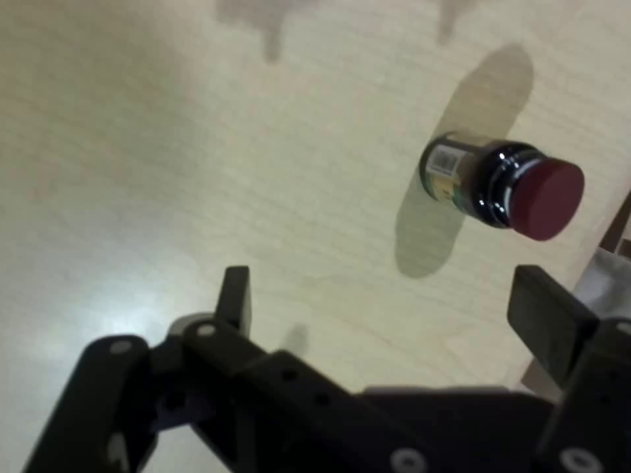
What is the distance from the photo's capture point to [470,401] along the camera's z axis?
0.096 m

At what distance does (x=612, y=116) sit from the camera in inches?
13.37

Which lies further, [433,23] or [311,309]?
[311,309]

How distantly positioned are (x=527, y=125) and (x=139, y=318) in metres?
0.282

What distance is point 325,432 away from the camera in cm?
7.7

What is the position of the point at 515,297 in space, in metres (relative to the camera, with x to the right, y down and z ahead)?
(0.066, 0.020, 0.162)

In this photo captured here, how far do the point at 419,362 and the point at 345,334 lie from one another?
6.5 centimetres

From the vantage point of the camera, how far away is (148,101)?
10.48 inches

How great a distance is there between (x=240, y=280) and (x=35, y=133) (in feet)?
0.617

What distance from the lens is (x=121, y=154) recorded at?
27.0 centimetres

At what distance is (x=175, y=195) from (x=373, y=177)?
0.124 meters

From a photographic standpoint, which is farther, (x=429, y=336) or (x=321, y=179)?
(x=429, y=336)

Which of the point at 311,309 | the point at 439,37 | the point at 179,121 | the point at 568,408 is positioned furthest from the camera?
the point at 311,309

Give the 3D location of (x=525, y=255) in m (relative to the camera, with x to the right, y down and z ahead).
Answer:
(0.151, 0.014, 0.357)

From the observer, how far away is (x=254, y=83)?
277 mm

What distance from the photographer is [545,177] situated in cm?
23.2

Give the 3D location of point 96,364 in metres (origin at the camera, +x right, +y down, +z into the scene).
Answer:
(-0.046, 0.027, 0.098)

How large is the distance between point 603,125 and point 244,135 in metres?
0.246

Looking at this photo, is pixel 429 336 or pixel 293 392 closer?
pixel 293 392

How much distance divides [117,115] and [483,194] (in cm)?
20.2

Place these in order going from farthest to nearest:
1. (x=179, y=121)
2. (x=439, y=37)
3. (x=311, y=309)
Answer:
(x=311, y=309), (x=439, y=37), (x=179, y=121)

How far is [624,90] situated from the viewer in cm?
33.6

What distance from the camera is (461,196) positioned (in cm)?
27.1
